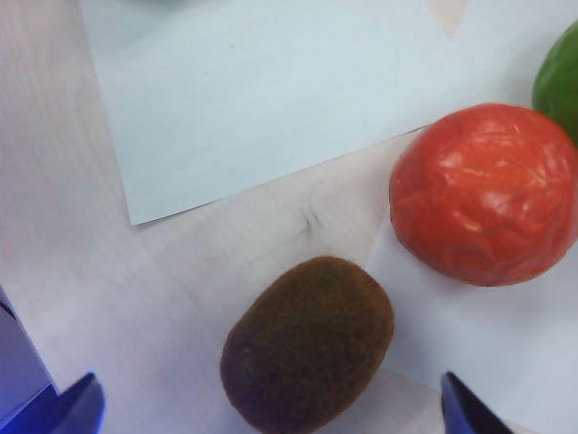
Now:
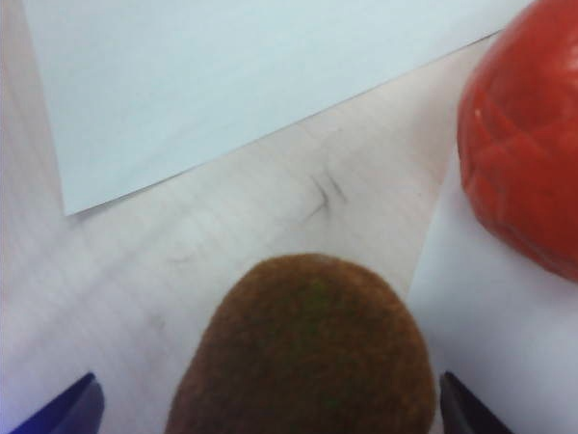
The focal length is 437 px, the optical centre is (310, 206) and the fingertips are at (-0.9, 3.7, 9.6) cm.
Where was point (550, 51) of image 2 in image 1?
[430, 155]
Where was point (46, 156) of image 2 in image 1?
[115, 184]
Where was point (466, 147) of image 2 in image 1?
[392, 199]
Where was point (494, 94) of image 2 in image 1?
[406, 172]
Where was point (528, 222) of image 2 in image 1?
[419, 239]
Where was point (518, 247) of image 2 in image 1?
[417, 254]
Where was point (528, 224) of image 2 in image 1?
[419, 240]
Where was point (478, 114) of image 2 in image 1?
[398, 182]
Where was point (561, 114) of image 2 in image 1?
[433, 186]
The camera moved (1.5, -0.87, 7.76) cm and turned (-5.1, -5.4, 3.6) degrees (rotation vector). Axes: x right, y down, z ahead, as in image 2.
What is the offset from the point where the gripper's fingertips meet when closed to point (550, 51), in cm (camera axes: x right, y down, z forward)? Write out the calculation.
Match in image 1: (430, 155)
Lens distortion: small
Without the rotation = (430, 155) rotated by (5.1, 5.4, -3.6) degrees = (473, 104)
Shift in x = 473 - 550 = -77 px
Pixels from centre = 473 - 310 = 163 px
Depth = (focal length * move right - pixels from centre * move ahead) / shift = (437 * 1.5 - 163 * 7.76) / (-77) = (655.5 - 1264.88) / (-77) = -609.38 / (-77) = 7.9 cm
Right of the camera = (x - centre x) * depth / focal length = (550 - 310) * 7.9 / 437 = 4.3 cm
Down from the camera = (y - centre y) * depth / focal length = (51 - 206) * 7.9 / 437 = -2.8 cm
Offset = (right, down, depth) - fingertips = (4.3, -2.8, 7.9) - (-0.9, 3.7, 9.6) = (5.2, -6.5, -1.7) cm
Between the fingers? no
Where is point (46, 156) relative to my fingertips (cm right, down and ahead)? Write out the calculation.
Match in image 1: (115, 184)
Lens distortion: small
Without the rotation = (115, 184) rotated by (5.1, 5.4, -3.6) degrees = (159, 157)
Shift in x = 159 - 46 = 113 px
Pixels from centre = 159 - 310 = -151 px
Depth = (focal length * move right - pixels from centre * move ahead) / shift = (437 * 1.5 - (-151) * 7.76) / 113 = (655.5 - (-1171.76)) / 113 = 1827.26 / 113 = 16.2 cm
Right of the camera = (x - centre x) * depth / focal length = (46 - 310) * 16.2 / 437 = -9.8 cm
Down from the camera = (y - centre y) * depth / focal length = (156 - 206) * 16.2 / 437 = -1.9 cm
Offset = (right, down, depth) - fingertips = (-9.8, -1.9, 16.2) - (-0.9, 3.7, 9.6) = (-8.9, -5.6, 6.6) cm
Between the fingers? no
